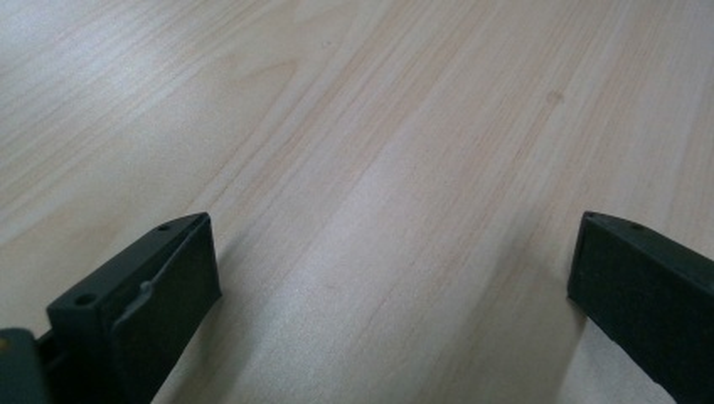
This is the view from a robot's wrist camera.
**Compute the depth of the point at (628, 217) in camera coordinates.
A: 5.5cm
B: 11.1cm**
B

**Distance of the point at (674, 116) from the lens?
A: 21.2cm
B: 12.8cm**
B

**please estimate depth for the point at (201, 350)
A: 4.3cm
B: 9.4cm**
B

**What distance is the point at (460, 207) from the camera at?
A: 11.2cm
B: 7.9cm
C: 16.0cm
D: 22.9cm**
A

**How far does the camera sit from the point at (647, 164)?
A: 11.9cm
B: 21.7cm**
A

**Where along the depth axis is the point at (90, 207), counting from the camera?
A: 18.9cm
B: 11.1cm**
B

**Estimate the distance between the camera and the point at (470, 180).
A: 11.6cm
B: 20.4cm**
A

